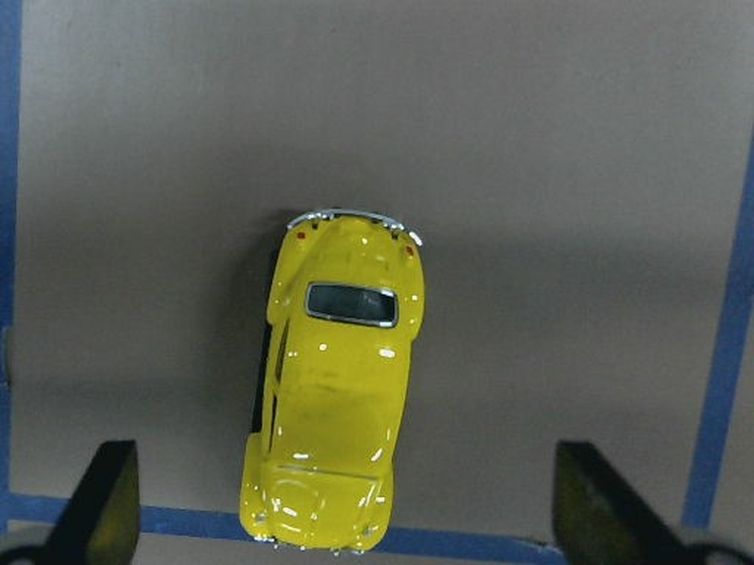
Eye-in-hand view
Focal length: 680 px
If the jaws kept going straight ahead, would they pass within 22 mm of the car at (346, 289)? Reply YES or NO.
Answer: NO.
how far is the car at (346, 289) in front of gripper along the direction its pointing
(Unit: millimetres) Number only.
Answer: 30
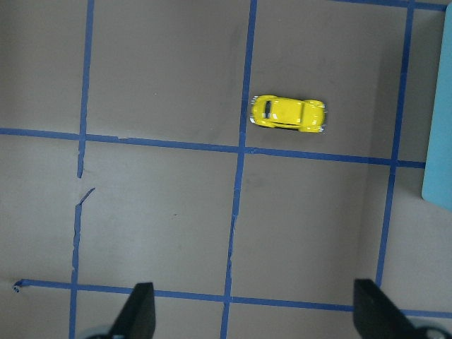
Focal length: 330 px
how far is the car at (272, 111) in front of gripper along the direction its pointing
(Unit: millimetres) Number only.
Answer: 334
